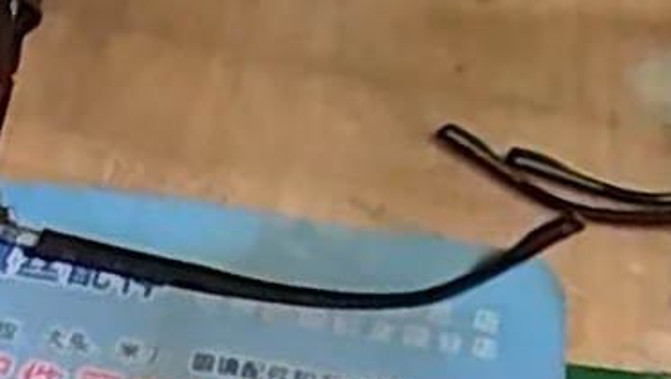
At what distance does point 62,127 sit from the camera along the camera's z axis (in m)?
0.363

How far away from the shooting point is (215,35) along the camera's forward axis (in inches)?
15.49

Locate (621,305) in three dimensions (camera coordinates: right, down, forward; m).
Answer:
(0.074, 0.030, 0.352)

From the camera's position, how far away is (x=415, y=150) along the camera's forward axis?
1.240 ft

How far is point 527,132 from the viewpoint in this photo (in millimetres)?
384

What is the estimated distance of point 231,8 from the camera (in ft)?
1.321

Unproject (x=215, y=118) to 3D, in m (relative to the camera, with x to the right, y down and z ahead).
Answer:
(-0.034, -0.020, 0.374)

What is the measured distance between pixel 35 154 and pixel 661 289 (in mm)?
171

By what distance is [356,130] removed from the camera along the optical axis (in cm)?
37.9

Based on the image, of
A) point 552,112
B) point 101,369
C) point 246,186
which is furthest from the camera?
point 552,112

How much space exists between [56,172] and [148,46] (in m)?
0.058

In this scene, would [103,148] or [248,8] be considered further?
[248,8]

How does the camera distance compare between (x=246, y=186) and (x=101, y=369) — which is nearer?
(x=101, y=369)

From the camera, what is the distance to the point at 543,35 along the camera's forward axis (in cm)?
41.5

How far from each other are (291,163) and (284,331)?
56 millimetres

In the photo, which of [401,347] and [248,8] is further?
[248,8]

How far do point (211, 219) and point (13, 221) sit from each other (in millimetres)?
50

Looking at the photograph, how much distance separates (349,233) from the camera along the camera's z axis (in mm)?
343

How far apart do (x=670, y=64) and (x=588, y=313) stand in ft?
0.336

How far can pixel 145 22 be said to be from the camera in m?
0.393

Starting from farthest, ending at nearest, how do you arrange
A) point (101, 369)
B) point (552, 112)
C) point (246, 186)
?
point (552, 112), point (246, 186), point (101, 369)

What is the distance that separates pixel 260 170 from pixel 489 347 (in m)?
0.079

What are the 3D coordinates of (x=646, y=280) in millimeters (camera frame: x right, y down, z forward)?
(82, 24, 360)
